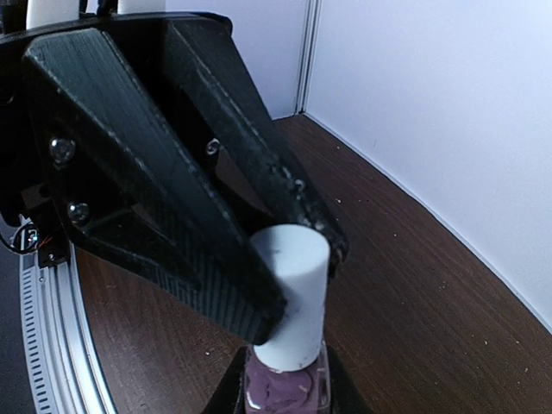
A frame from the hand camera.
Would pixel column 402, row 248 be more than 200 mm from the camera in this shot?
yes

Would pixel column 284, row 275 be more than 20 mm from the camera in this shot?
yes

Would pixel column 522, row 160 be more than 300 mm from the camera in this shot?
yes

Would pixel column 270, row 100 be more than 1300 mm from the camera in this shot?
no

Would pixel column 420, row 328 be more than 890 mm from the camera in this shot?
no

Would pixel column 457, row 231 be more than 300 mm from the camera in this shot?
yes

